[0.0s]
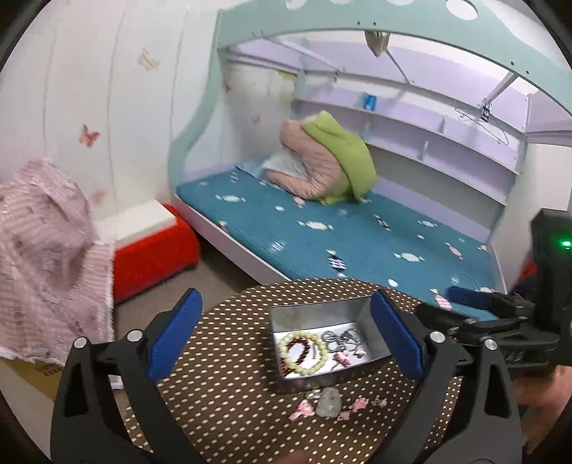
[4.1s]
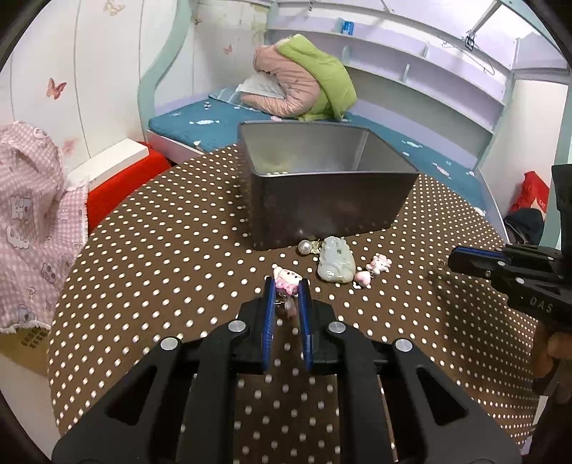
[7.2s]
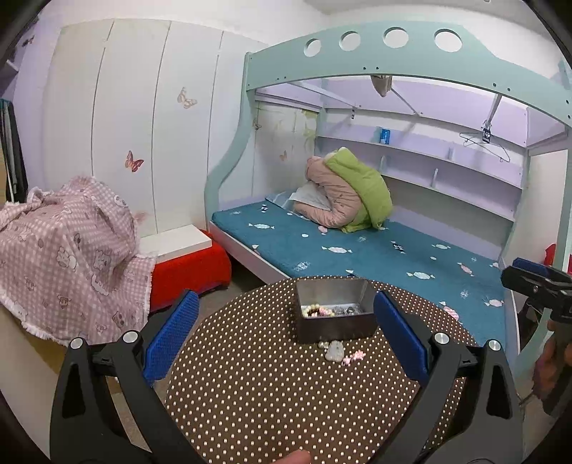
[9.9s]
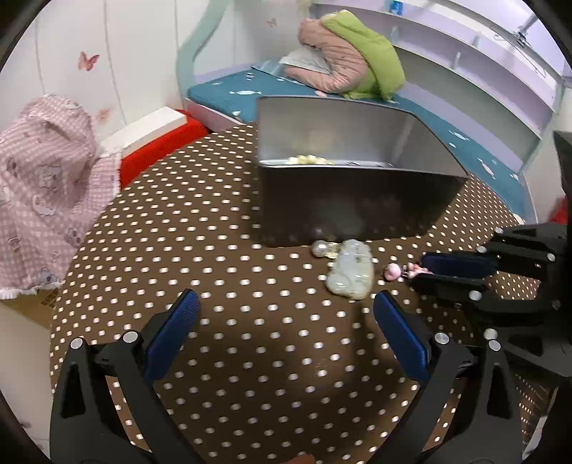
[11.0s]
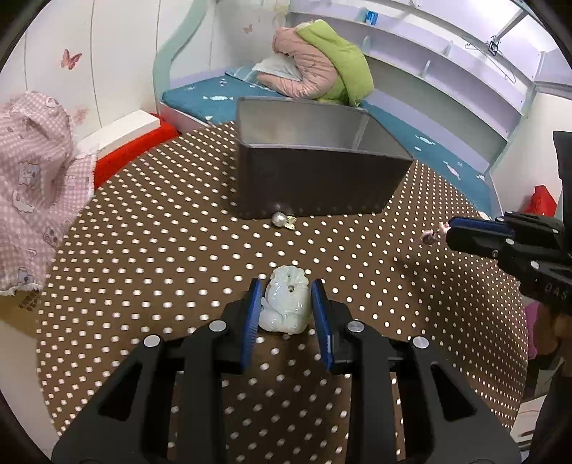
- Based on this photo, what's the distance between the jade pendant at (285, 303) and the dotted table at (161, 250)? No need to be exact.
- About 10 cm.
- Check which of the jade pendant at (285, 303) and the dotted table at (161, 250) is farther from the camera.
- The dotted table, I'd say.
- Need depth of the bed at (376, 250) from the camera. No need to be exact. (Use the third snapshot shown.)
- The bed at (376, 250) sits about 125 cm away.
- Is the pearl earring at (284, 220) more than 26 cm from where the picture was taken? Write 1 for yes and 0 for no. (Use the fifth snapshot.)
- 0
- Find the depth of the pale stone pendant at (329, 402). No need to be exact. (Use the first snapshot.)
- Maybe 20 cm.
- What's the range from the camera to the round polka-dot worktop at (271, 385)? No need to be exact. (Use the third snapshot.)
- Its depth is about 25 cm.
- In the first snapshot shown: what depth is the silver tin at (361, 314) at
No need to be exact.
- Depth: 29 cm.
